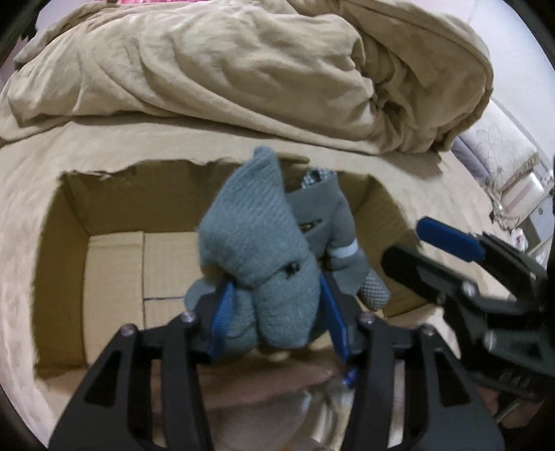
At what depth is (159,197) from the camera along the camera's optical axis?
13.0 centimetres

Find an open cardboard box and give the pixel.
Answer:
[72,222]

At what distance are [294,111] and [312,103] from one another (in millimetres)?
27

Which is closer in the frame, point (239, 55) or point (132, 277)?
point (132, 277)

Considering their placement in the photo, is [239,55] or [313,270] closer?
[313,270]

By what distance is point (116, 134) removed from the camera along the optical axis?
0.213 metres

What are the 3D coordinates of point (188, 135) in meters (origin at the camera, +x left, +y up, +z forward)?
(0.114, 0.118, 0.246)

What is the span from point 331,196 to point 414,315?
0.107 metres

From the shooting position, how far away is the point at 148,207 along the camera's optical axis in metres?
0.132

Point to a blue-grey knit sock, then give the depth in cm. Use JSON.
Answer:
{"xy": [253, 243], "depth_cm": 9.7}

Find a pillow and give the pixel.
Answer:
(492, 146)

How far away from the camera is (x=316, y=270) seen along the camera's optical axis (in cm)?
11.3

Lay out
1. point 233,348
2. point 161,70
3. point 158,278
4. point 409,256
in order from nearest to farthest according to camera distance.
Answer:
point 409,256
point 233,348
point 158,278
point 161,70

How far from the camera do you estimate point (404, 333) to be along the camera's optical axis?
67 millimetres

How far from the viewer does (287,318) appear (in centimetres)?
9.8

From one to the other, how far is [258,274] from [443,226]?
0.131m

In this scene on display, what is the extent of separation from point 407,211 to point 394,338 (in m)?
0.283

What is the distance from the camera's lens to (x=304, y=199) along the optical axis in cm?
13.2

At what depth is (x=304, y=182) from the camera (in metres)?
0.140

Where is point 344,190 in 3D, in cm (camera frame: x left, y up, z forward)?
(-6.0, 2.9, 17.8)
